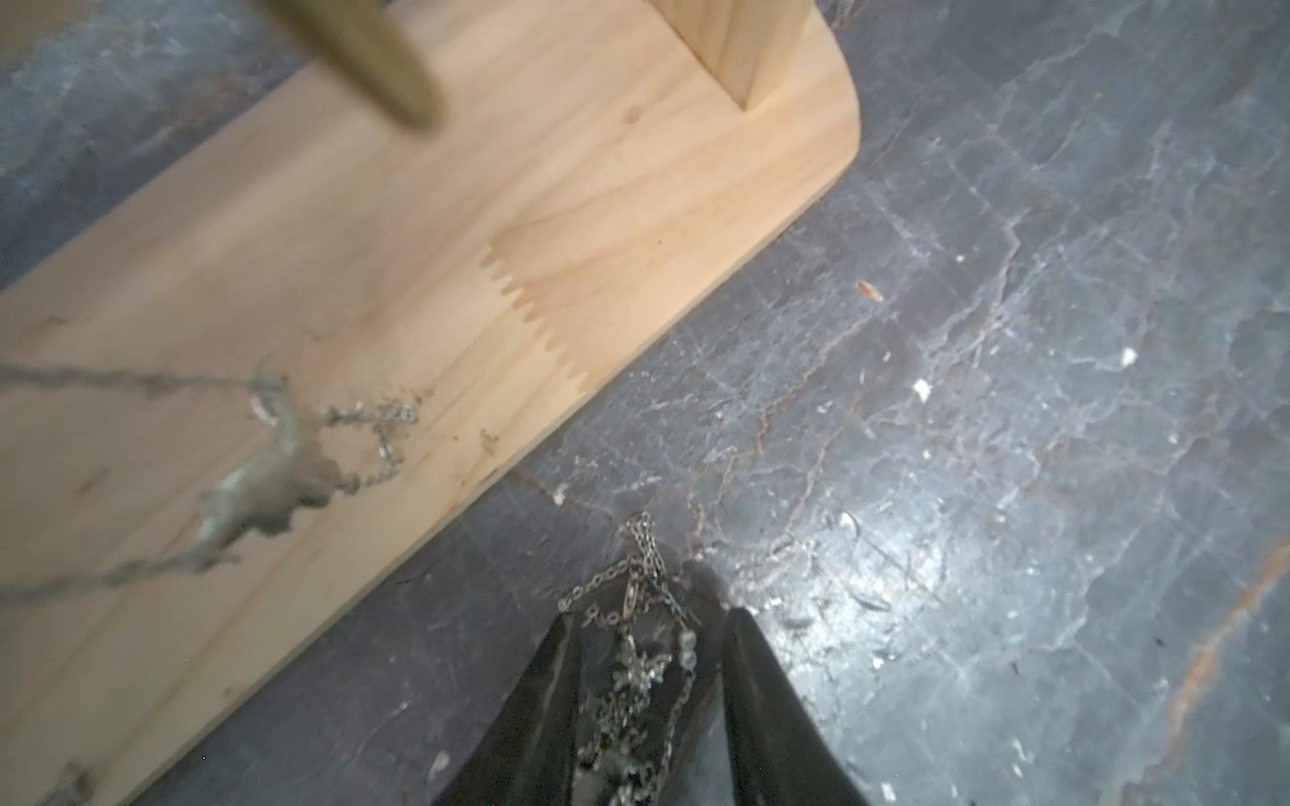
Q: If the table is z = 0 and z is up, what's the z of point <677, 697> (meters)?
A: ~0.000 m
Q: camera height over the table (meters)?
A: ~0.104 m
